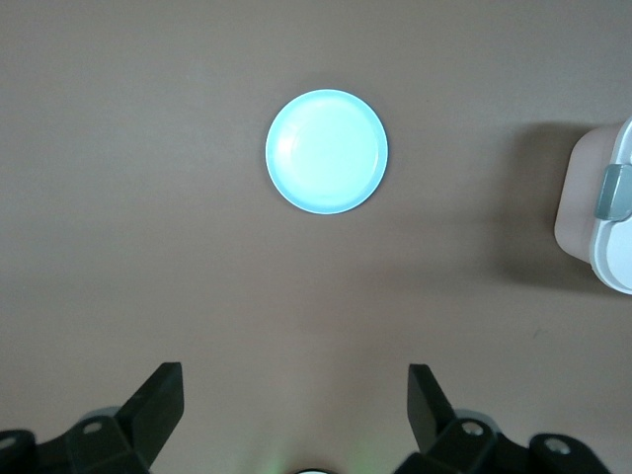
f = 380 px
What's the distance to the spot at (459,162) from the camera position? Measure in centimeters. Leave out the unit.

59.2

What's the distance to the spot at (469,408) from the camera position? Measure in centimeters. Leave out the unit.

66.7

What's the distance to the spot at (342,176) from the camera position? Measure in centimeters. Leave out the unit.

59.7

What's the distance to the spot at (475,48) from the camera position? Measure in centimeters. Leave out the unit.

56.1

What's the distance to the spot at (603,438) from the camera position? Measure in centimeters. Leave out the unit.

66.7

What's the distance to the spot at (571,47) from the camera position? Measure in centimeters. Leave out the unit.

55.4

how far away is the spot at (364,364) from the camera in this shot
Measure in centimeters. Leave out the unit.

66.1

